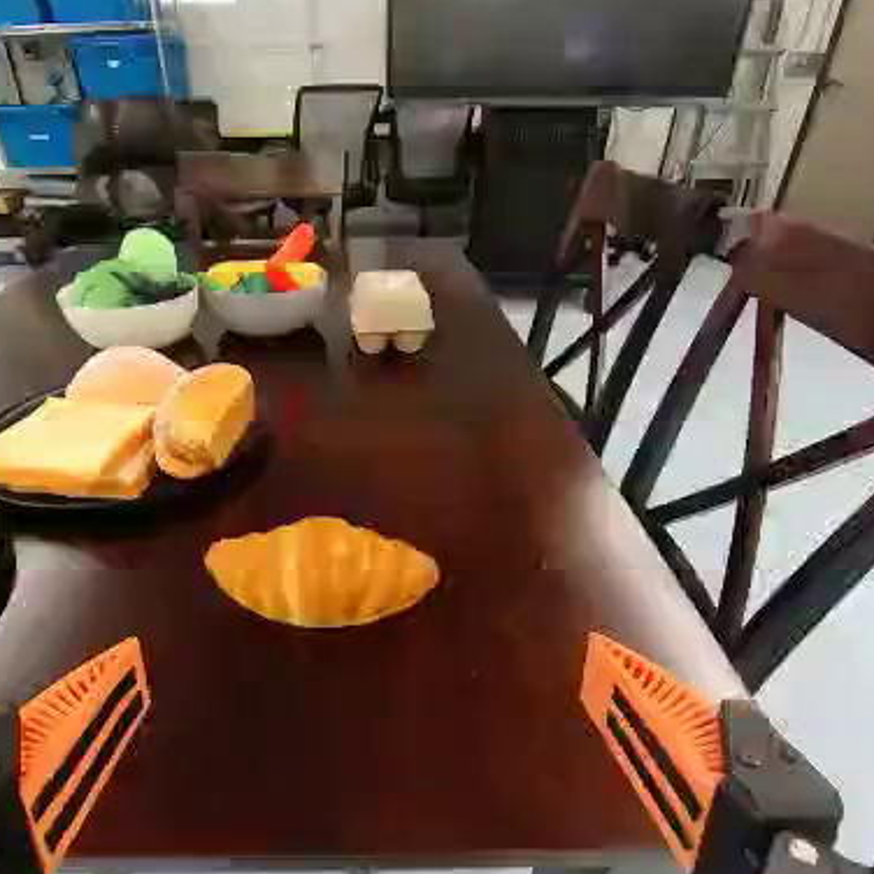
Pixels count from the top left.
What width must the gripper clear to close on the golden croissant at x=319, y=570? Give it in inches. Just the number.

2.5

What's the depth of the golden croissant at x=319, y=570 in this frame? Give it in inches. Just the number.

12.5

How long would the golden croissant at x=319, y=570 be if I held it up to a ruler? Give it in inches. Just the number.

5.5

